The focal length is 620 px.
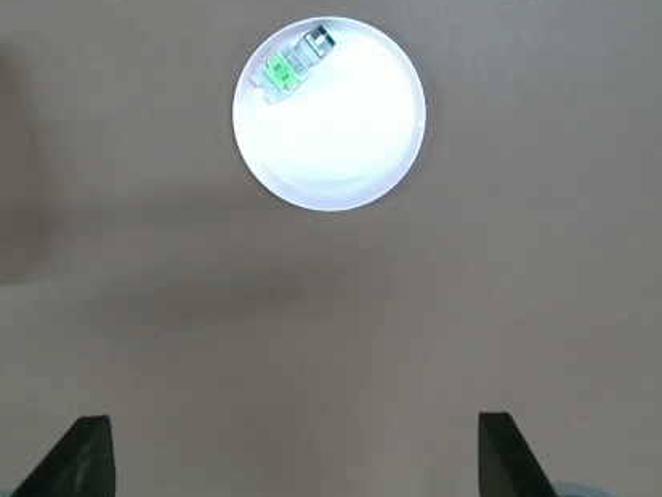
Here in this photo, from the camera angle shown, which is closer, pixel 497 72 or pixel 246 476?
pixel 497 72

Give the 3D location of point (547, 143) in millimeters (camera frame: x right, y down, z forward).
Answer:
(212, -103, 599)

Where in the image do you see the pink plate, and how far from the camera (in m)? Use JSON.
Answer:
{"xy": [350, 149], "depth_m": 0.608}

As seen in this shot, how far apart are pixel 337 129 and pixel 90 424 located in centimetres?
48.4

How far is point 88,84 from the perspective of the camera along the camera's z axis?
1.986 feet

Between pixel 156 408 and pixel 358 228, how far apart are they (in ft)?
0.973

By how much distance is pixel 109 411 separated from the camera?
0.692 metres

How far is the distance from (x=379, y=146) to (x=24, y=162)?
0.361m

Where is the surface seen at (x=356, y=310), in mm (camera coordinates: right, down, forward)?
(27, 63, 651)

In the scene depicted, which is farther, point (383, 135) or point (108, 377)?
point (108, 377)

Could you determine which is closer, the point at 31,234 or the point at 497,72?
the point at 497,72

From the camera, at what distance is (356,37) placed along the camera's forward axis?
1.898ft

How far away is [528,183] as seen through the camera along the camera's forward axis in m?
0.610

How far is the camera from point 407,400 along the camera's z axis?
26.48 inches

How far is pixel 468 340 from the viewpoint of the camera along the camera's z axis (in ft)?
2.143

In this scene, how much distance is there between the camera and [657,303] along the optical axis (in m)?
0.635

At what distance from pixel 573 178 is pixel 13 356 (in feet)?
2.023

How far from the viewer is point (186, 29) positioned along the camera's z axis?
1.930ft
